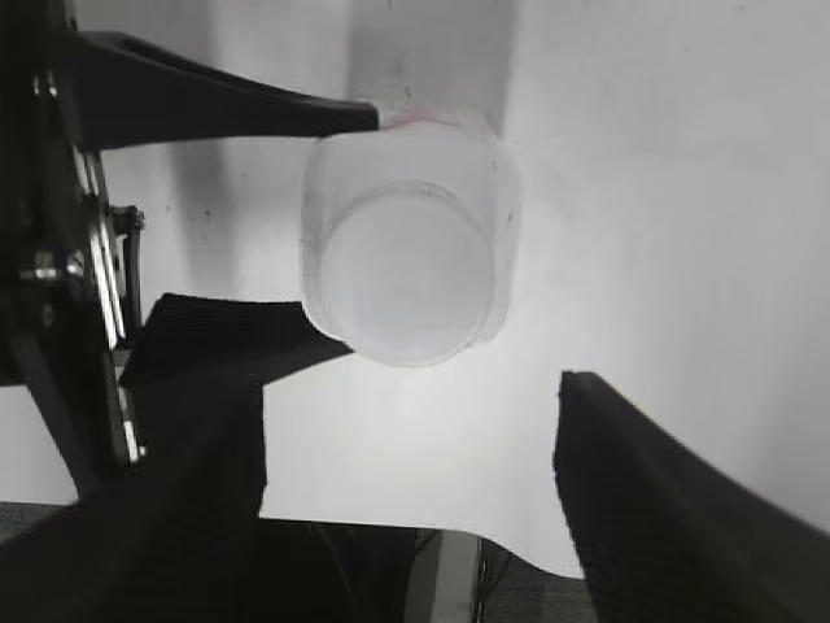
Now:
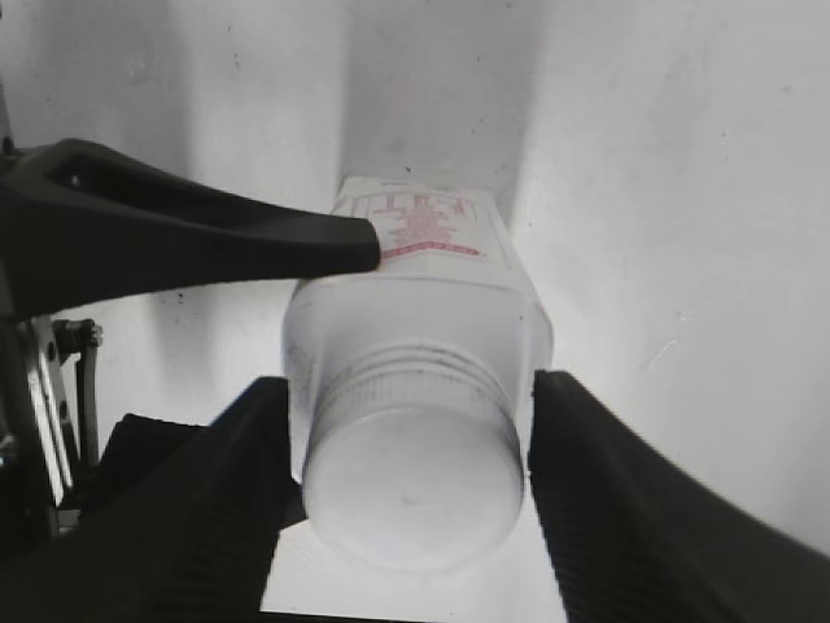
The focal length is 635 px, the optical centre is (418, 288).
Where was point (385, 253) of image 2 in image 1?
[384, 127]
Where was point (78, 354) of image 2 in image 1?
[124, 235]
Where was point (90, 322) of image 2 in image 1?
[133, 208]
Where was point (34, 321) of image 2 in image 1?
[96, 176]
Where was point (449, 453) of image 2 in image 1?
[433, 242]
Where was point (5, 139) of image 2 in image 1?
[71, 19]
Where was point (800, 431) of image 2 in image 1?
[767, 336]
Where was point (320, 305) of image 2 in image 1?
[332, 153]
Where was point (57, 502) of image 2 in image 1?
[111, 346]
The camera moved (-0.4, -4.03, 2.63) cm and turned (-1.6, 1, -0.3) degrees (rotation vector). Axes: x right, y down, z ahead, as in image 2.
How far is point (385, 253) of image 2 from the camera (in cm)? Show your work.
Same point in image 1: (384, 127)
Lens distortion: small
Without the rotation = (384, 127) rotated by (1.6, -1, 0.3) degrees = (373, 108)
Parallax in y = 108 - 253 = -145 px
Pixels from centre = 108 - 288 = -180 px
Depth = (focal length * move down - pixels from centre * move ahead) / parallax = (635 * (-4.03) - (-180) * 2.63) / (-145) = (-2559.05 - (-473.4)) / (-145) = -2085.65 / (-145) = 14.4 cm
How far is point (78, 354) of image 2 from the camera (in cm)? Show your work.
Same point in image 1: (124, 235)
Lens distortion: small
Without the rotation = (124, 235) rotated by (1.6, -1, 0.3) degrees = (110, 215)
Parallax in y = 215 - 354 = -139 px
Pixels from centre = 215 - 288 = -73 px
Depth = (focal length * move down - pixels from centre * move ahead) / parallax = (635 * (-4.03) - (-73) * 2.63) / (-139) = (-2559.05 - (-191.99)) / (-139) = -2367.06 / (-139) = 17.0 cm
